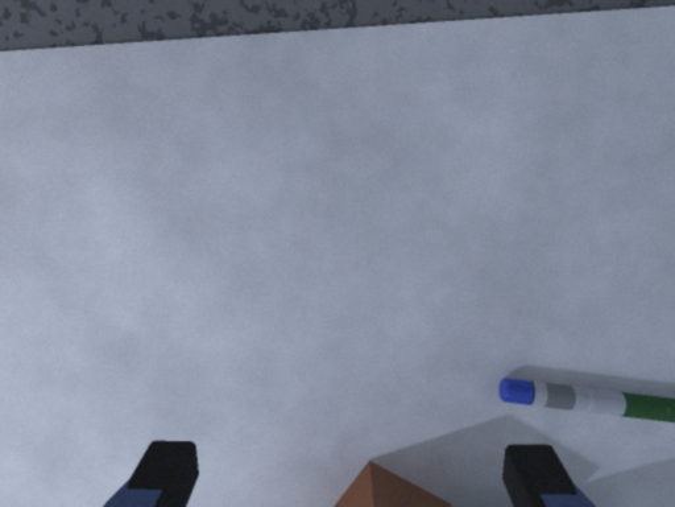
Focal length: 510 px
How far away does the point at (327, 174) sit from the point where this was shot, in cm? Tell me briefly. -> About 22.3cm.
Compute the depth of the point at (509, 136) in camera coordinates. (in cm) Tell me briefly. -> Somewhere near 21.8cm.
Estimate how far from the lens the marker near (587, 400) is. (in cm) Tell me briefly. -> Around 24.4cm.
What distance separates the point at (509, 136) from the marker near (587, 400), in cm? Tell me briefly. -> Best guess: 13.1cm.
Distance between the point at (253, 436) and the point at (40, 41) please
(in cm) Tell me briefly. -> Best guess: 20.4cm.
